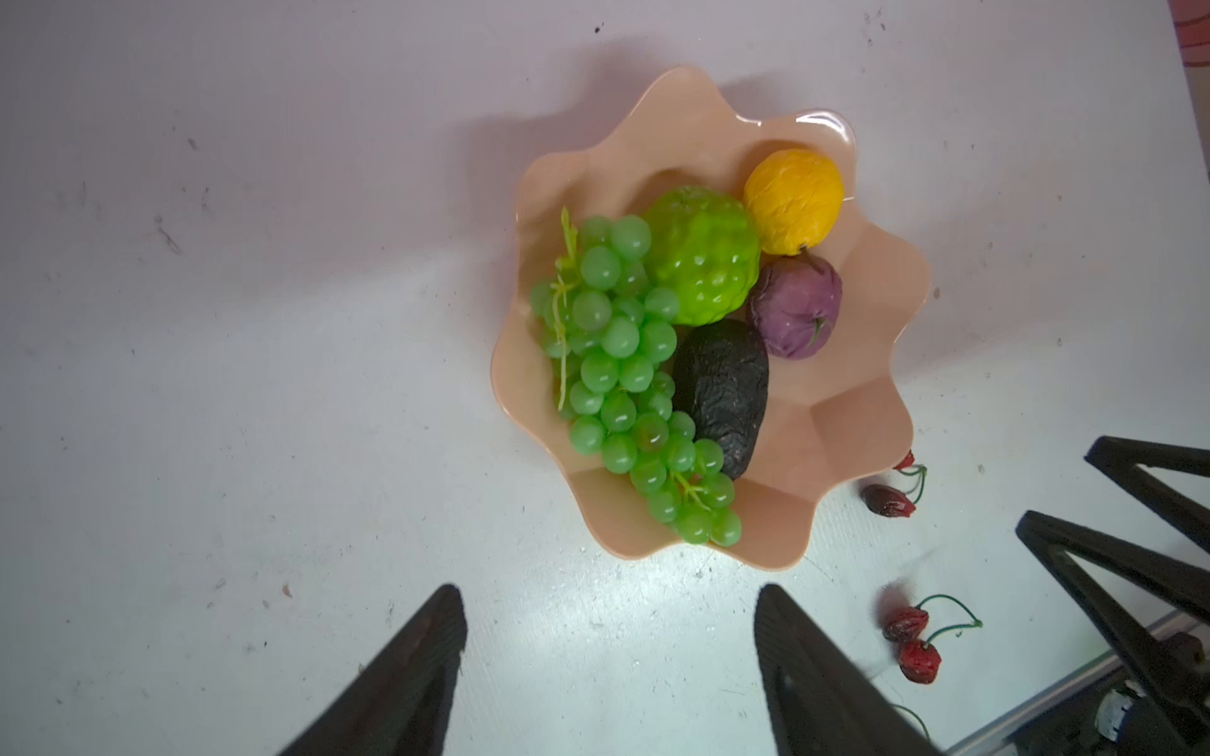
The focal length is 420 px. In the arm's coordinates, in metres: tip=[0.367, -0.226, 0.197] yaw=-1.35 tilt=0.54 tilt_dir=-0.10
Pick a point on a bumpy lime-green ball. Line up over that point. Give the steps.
Bumpy lime-green ball: at (704, 263)
Spot straight below the gripper: (550, 469)
Offset right in the image ≈ 0.072 m
Offset up in the image ≈ 0.108 m
Image right, in the arm's axes = (cos(yaw), sin(yaw)) = (cos(-1.35), sin(-1.35)) = (0.219, -0.976)
Image up, in the arm's axes = (-sin(yaw), cos(yaw)) = (0.976, 0.219)
Move = offset right × image right + offset up × image up = 0.072 × (0.219, -0.976) + 0.108 × (0.976, 0.219) = (0.121, -0.047) m
New position = tip + move = (0.367, -0.226) + (0.121, -0.047) = (0.488, -0.273) m
Distance to move = √(0.121² + (-0.047)²) = 0.130 m
Lined up before the move (within 0.02 m)? 0.130 ≥ 0.02, so no
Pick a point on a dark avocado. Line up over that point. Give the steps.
Dark avocado: at (720, 392)
Spot straight below the gripper: (550, 469)
Offset right in the image ≈ 0.089 m
Offset up in the image ≈ 0.047 m
Image right, in the arm's axes = (cos(yaw), sin(yaw)) = (cos(-1.35), sin(-1.35)) = (0.219, -0.976)
Image up, in the arm's axes = (-sin(yaw), cos(yaw)) = (0.976, 0.219)
Move = offset right × image right + offset up × image up = 0.089 × (0.219, -0.976) + 0.047 × (0.976, 0.219) = (0.065, -0.077) m
New position = tip + move = (0.367, -0.226) + (0.065, -0.077) = (0.432, -0.303) m
Distance to move = √(0.065² + (-0.077)²) = 0.101 m
Lined up before the move (within 0.02 m)? 0.101 ≥ 0.02, so no
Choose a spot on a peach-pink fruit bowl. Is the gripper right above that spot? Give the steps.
Peach-pink fruit bowl: at (839, 426)
Spot straight below the gripper: (550, 469)
Offset right in the image ≈ 0.176 m
Offset up in the image ≈ 0.026 m
Image right, in the arm's axes = (cos(yaw), sin(yaw)) = (cos(-1.35), sin(-1.35)) = (0.219, -0.976)
Image up, in the arm's axes = (-sin(yaw), cos(yaw)) = (0.976, 0.219)
Move = offset right × image right + offset up × image up = 0.176 × (0.219, -0.976) + 0.026 × (0.976, 0.219) = (0.064, -0.166) m
New position = tip + move = (0.367, -0.226) + (0.064, -0.166) = (0.431, -0.392) m
Distance to move = √(0.064² + (-0.166)²) = 0.178 m
Lined up (within 0.02 m)? 0.178 ≥ 0.02, so no
